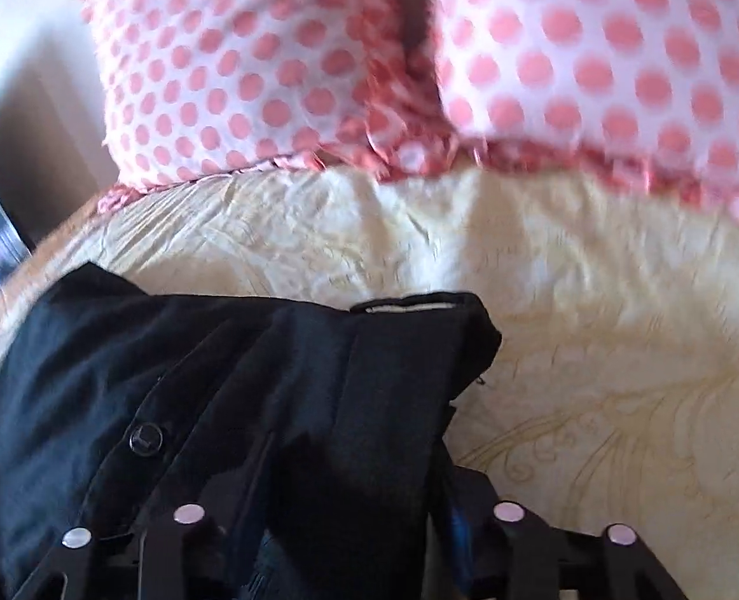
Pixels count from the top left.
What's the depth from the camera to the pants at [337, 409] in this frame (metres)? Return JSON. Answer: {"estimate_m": 0.118}
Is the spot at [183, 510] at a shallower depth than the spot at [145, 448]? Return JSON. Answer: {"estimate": true}
